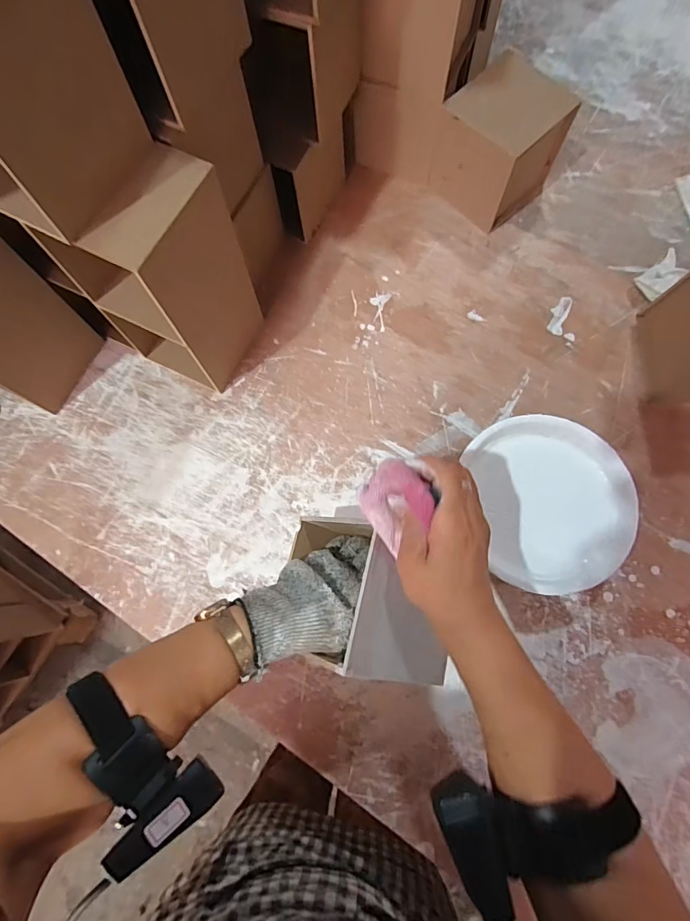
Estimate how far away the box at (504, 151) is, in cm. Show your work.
Opposite edges: (546, 76), (453, 205)
True size: about 19.1 cm
Apparent size = sqrt((546 - 453)^2 + (205 - 76)^2) = 159 px
Focal length: about 440 px
Distance from the camera = focal length * true size / apparent size = 440 * 19.1 / 159 = 52.9 cm
